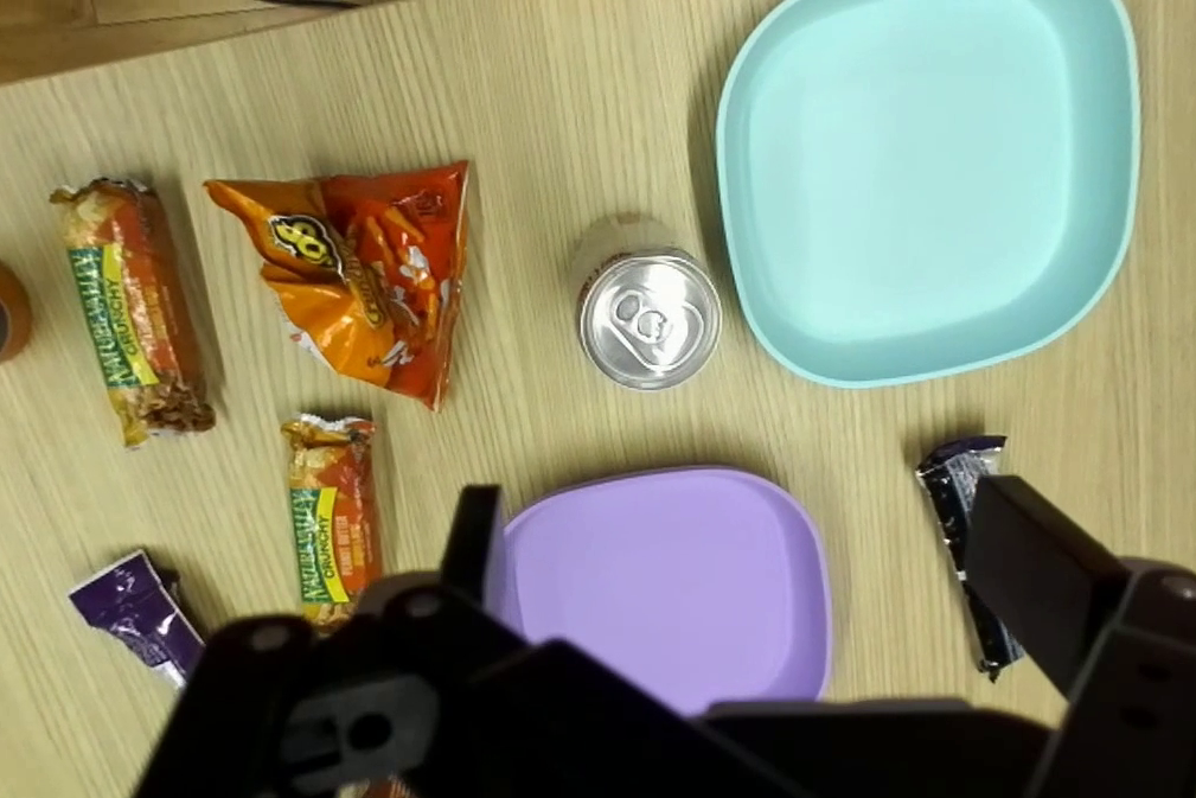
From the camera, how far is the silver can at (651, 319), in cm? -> 32.6 cm.
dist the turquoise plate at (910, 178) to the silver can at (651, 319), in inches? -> 7.0 in.
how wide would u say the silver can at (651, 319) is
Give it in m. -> 0.054 m.
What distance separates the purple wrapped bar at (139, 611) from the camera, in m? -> 0.452 m.
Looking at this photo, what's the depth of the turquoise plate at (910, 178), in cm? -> 41.6 cm.
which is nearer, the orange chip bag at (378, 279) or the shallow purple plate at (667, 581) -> The orange chip bag.
